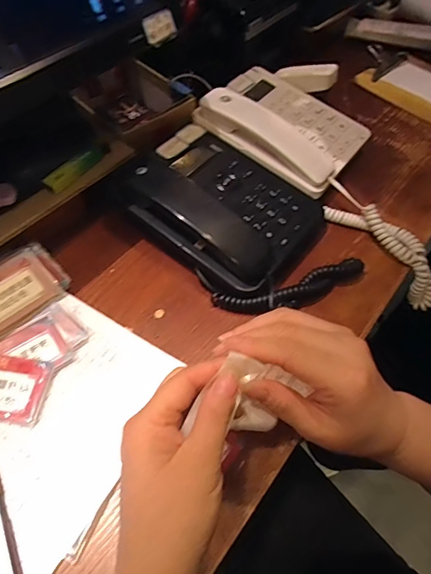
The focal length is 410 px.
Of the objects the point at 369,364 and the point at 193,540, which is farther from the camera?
the point at 369,364

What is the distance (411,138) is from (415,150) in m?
0.031

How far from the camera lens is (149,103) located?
2.010 feet

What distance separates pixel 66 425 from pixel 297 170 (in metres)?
0.362

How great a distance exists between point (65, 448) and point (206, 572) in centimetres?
14.4

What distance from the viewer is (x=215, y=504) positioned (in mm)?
211

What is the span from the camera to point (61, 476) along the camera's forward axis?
32.5cm

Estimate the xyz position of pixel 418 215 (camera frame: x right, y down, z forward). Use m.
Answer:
(0.252, -0.089, 0.505)

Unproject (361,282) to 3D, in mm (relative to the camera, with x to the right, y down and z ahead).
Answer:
(161, -5, 449)

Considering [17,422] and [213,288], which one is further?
[213,288]

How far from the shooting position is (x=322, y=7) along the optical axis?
70.6 centimetres

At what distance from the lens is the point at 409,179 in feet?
1.774

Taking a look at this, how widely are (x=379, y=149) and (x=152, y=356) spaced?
0.434m

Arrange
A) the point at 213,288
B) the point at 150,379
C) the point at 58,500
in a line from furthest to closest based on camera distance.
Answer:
the point at 213,288, the point at 150,379, the point at 58,500

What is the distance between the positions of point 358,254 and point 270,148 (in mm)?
162

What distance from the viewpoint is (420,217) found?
0.502 meters

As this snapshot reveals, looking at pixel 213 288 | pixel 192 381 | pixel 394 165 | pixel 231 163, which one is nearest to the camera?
pixel 192 381

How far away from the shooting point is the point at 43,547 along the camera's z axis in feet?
0.973

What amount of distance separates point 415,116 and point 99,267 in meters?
0.525

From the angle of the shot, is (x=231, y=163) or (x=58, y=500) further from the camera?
(x=231, y=163)

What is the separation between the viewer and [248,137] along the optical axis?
49.6 cm

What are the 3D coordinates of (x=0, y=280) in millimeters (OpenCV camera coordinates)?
(-208, -6, 394)

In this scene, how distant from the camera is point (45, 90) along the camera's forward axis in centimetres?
48.9
